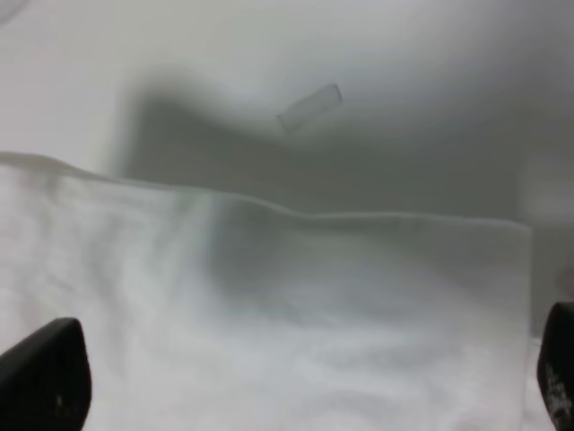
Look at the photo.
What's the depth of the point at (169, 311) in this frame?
about 22.4 cm
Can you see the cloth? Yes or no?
yes
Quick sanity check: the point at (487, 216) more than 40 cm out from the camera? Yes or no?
no
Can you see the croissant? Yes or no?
no
